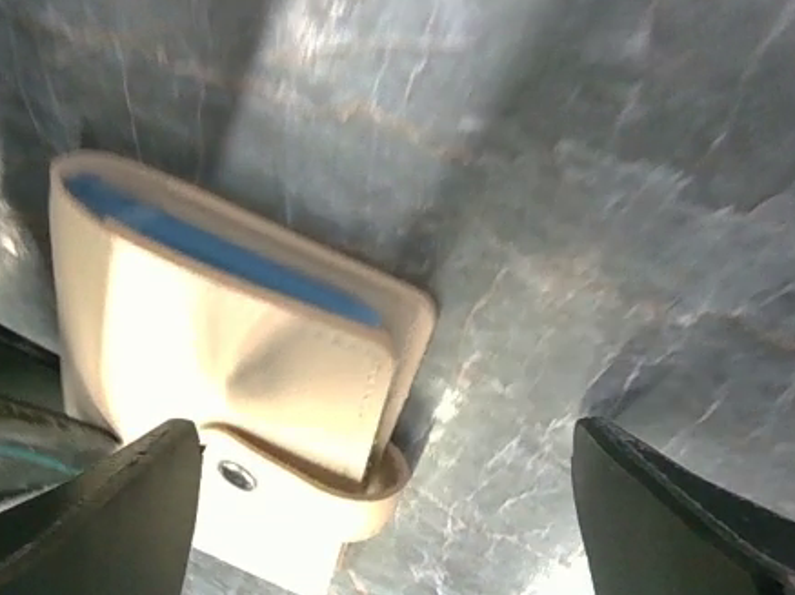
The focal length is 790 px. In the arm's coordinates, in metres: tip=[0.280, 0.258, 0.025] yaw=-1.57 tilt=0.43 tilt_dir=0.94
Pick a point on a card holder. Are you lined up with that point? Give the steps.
Card holder: at (233, 330)
Spot straight below the gripper: (390, 425)
Gap right in the picture: about -0.029 m
Gap up in the picture: about 0.019 m
Picture right, in the arm's axes = (cos(yaw), sin(yaw)) = (cos(-1.57), sin(-1.57)) = (0.001, -1.000)
Picture up, in the arm's axes = (-sin(yaw), cos(yaw)) = (1.000, 0.001)
Move = gap right * picture right + gap up * picture up = -0.029 * (0.001, -1.000) + 0.019 * (1.000, 0.001) = (0.019, 0.029) m
New position = tip + move = (0.280, 0.258) + (0.019, 0.029) = (0.299, 0.287) m
Distance to move = sqrt(0.019^2 + 0.029^2) = 0.035 m
Lined up (within 0.02 m)? 0.035 >= 0.02, so no
